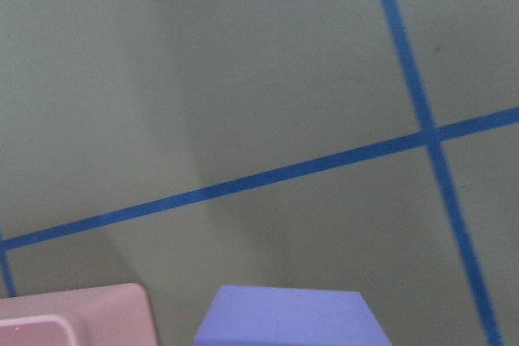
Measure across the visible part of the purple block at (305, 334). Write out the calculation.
Physical size ≈ 5.6 cm
Endpoints: (196, 334), (385, 334)
Apparent size = 385 - 196 = 189 px
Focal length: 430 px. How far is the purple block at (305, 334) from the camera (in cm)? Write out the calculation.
Distance = focal length · physical size / apparent size = 430 · 5.6 / 189 = 12.7 cm
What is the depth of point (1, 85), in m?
0.398
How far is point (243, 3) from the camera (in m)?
0.328
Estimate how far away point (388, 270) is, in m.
0.303
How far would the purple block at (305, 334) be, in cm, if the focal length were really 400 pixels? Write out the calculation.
Distance = focal length · physical size / apparent size = 400 · 5.6 / 189 = 11.9 cm
